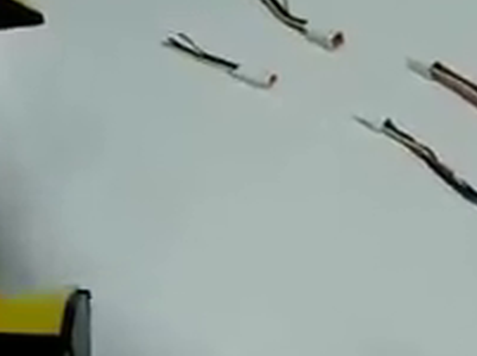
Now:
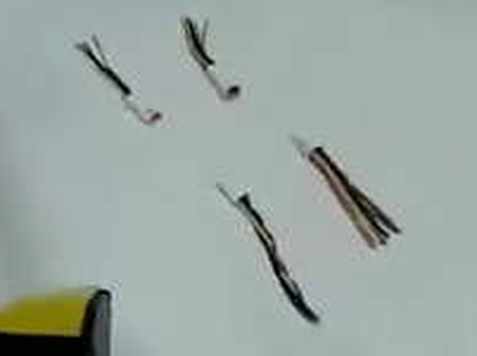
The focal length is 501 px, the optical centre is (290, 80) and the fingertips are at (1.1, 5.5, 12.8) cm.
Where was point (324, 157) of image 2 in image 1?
[444, 70]
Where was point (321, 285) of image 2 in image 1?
out of view
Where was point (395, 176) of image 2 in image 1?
out of view
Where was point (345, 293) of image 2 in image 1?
out of view
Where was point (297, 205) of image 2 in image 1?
[436, 115]
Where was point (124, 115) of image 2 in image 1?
[238, 86]
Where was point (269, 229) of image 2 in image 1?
[422, 142]
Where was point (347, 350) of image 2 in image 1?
out of view
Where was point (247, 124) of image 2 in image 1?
[362, 63]
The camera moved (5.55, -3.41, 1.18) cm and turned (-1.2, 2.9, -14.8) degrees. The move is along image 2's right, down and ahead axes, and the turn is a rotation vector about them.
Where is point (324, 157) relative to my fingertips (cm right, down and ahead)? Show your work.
Same point in image 1: (444, 70)
Lens distortion: small
Corrected for the turn = (444, 70) rotated by (1.2, -2.9, 14.8) degrees = (416, 96)
Disparity in x = 416 − 324 = 92 px
Pixels from centre = 416 − 290 = 126 px
Depth = (focal length × move right − pixels from centre × move ahead) ÷ disparity = (501 × 5.55 − 126 × 1.18) ÷ 92 = (2780.55 − 148.68) ÷ 92 = 2631.87 ÷ 92 = 28.6 cm
Right of the camera = (x − centre x) × depth ÷ focal length = (324 − 290) × 28.6 ÷ 501 = 1.9 cm
Down from the camera = (y − centre y) × depth ÷ focal length = (157 − 80) × 28.6 ÷ 501 = 4.4 cm
Offset = (right, down, depth) − fingertips = (1.9, 4.4, 28.6) − (1.1, 5.5, 12.8) = (0.8, -1.1, 15.8) cm
Between the fingers? no
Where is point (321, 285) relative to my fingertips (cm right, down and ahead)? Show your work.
Same point in image 1: out of view, so can't triangulate
Depth ≈ 22.5 cm
Right of the camera ≈ 1.5 cm
Down from the camera ≈ 9.8 cm
Offset = (right, down, depth) − fingertips = (1.5, 9.8, 22.5) − (1.1, 5.5, 12.8) = (0.4, 4.3, 9.7) cm
Between the fingers? no
